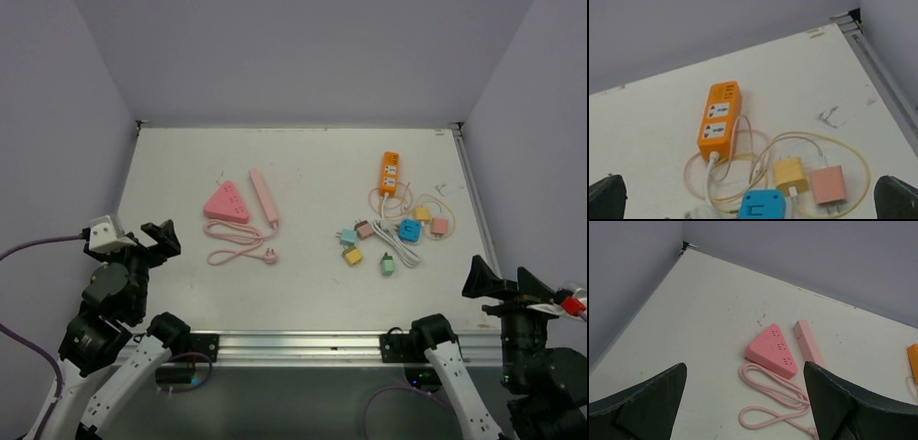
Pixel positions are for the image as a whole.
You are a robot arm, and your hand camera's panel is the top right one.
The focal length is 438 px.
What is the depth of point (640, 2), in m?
0.808
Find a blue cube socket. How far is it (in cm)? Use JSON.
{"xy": [763, 215], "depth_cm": 53.7}
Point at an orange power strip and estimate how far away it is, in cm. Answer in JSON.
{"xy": [717, 118], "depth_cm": 67.6}
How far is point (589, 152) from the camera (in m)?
0.752
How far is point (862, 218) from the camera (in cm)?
53.4
